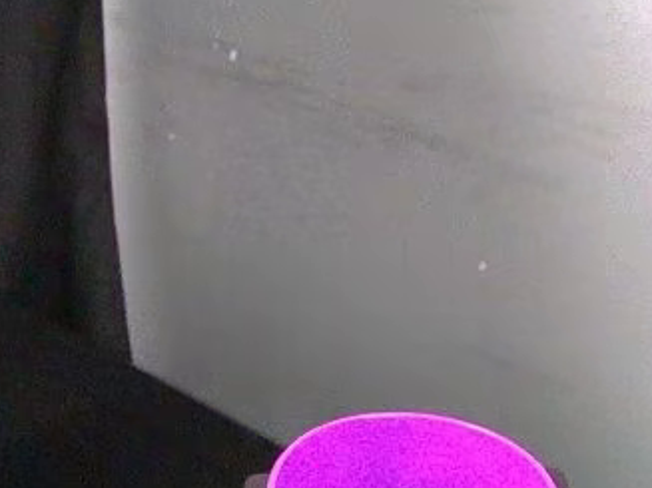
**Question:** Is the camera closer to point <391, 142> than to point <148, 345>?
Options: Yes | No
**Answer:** Yes

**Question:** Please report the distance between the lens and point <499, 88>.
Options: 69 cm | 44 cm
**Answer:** 69 cm

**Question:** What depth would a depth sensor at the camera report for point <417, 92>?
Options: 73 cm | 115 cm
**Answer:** 73 cm

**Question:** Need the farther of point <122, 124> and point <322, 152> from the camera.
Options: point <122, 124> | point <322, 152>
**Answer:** point <122, 124>

